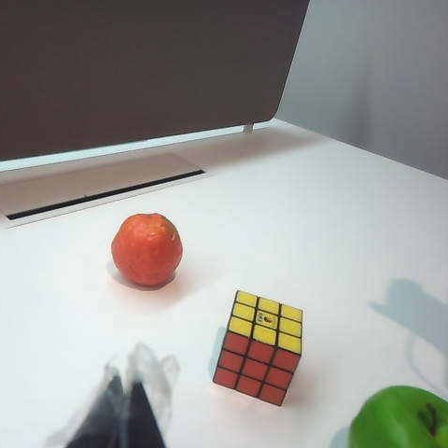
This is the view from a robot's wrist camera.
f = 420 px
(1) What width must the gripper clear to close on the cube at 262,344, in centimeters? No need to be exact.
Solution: Close to 6 cm.
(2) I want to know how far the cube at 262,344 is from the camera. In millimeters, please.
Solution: The depth is 320 mm.
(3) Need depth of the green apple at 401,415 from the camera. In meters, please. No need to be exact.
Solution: Around 0.26 m.
